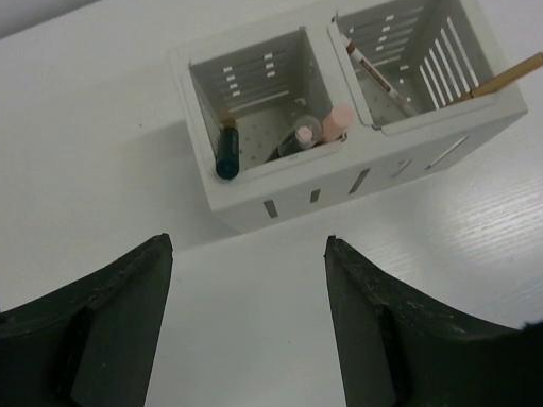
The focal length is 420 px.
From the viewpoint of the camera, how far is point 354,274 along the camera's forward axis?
0.344ft

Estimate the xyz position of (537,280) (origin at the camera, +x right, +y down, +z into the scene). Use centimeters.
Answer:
(21.3, 6.1, 33.5)

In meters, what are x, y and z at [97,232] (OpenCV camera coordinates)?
(-0.155, 0.026, 0.369)

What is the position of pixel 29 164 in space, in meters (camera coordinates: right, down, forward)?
(-0.228, -0.037, 0.386)

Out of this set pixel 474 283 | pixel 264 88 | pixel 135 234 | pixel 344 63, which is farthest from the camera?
pixel 135 234

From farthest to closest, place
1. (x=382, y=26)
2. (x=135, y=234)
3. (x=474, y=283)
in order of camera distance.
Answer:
(x=135, y=234)
(x=474, y=283)
(x=382, y=26)

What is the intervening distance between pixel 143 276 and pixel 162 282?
2.1 cm

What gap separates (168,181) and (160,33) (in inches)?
5.89

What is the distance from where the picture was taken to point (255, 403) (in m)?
0.33

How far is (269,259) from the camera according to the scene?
35.4 centimetres

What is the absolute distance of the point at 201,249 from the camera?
14.16 inches

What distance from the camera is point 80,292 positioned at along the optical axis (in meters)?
0.09

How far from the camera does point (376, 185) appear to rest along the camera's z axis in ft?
1.06

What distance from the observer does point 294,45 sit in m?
0.26

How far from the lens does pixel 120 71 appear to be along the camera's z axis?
39.6 centimetres

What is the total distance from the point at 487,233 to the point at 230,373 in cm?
24.0

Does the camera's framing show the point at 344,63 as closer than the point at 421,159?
Yes

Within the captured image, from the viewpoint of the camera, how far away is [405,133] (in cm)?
23.4

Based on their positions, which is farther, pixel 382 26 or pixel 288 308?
pixel 288 308

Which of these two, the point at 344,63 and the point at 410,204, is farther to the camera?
the point at 410,204

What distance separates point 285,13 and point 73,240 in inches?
10.46

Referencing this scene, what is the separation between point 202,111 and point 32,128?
0.23 meters

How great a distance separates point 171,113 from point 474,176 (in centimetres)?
27.4
